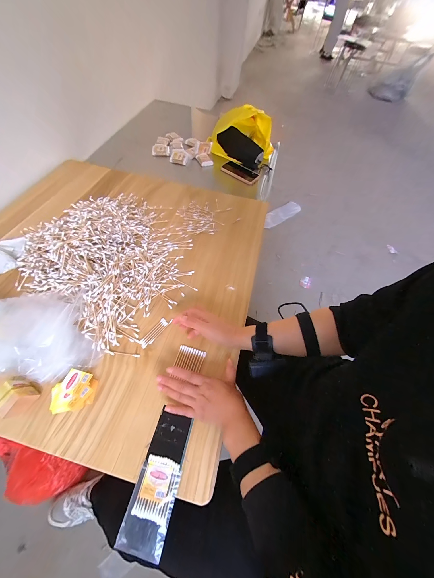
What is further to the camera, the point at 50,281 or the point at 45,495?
the point at 45,495

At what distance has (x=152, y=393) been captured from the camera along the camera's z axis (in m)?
0.39

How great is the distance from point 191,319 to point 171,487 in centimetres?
26.0

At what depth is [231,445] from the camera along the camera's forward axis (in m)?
0.29

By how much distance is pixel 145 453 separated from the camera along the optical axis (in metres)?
0.34

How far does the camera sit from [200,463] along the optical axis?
13.22 inches

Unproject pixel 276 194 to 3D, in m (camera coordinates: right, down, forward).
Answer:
(0.449, -0.710, 1.511)

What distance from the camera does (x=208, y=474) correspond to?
0.33 meters

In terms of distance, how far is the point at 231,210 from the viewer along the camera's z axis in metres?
0.68

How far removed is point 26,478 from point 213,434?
657mm

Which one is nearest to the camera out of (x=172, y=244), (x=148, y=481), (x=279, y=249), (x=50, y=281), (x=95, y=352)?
(x=148, y=481)

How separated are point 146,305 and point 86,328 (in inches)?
5.11

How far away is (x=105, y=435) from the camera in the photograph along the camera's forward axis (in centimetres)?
34.6

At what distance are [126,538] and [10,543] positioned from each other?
885 mm

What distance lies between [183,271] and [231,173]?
0.61 m

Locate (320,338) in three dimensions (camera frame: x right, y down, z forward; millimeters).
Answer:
(172, 82, 334)

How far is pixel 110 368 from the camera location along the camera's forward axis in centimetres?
40.3

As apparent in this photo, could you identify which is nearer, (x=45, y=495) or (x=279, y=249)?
(x=45, y=495)

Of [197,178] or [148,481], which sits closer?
[148,481]

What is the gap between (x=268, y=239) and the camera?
4.543 feet

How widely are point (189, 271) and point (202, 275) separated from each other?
0.121 feet

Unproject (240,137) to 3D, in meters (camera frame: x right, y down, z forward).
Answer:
(0.105, -0.672, 0.894)

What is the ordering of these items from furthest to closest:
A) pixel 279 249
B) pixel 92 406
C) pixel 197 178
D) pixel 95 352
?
pixel 279 249, pixel 197 178, pixel 95 352, pixel 92 406
